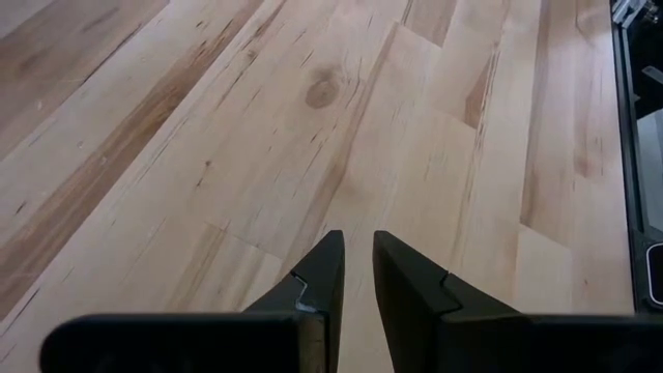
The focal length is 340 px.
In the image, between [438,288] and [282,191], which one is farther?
[282,191]

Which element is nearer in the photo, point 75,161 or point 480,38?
point 75,161

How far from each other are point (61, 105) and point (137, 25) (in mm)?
66

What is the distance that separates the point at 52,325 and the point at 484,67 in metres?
0.320

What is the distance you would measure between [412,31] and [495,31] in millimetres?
95

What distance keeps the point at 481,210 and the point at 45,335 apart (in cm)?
23.0

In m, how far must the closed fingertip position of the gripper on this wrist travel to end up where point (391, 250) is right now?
0.022

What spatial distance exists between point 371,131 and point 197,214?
0.117 meters

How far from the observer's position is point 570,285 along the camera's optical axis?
0.216m

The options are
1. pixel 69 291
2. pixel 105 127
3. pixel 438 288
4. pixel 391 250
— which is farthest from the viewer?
pixel 105 127

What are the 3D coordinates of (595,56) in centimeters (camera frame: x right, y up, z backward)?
(27.1, 13.8, -34.4)

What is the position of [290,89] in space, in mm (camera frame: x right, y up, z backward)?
(-27, 63, -210)

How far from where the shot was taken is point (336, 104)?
0.710 ft

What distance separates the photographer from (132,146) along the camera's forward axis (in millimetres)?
167

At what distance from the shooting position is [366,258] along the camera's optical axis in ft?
0.594

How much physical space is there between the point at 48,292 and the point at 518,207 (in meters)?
0.262

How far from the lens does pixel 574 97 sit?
0.993 ft

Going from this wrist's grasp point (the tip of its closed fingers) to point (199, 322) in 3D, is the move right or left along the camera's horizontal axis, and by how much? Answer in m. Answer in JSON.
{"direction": "left", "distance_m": 0.024}

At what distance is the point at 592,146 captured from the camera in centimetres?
28.2

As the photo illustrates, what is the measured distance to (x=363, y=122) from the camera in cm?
21.7

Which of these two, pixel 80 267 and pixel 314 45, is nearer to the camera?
pixel 80 267

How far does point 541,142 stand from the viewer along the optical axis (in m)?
0.263

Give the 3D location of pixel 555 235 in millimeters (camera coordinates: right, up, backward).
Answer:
(153, -32, -229)

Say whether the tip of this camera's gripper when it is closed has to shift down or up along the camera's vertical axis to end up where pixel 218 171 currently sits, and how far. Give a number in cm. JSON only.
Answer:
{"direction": "up", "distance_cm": 2.8}

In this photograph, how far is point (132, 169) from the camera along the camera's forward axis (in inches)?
6.41

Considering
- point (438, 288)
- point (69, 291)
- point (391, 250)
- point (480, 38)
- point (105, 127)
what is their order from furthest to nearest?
1. point (480, 38)
2. point (105, 127)
3. point (69, 291)
4. point (391, 250)
5. point (438, 288)

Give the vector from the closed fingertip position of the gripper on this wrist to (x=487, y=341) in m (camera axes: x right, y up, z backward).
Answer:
(0.011, -0.001, 0.065)
